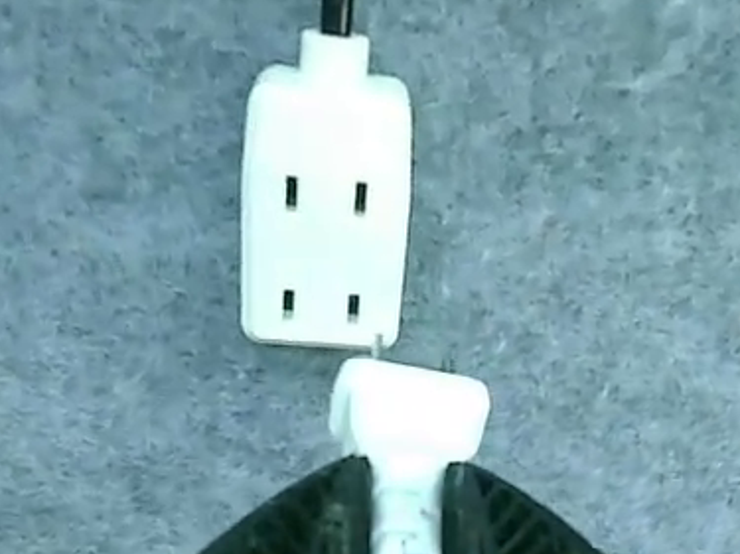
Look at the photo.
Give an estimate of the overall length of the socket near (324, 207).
56 mm

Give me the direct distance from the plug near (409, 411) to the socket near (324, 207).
43 mm

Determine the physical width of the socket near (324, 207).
30 mm

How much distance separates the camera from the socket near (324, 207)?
158 mm

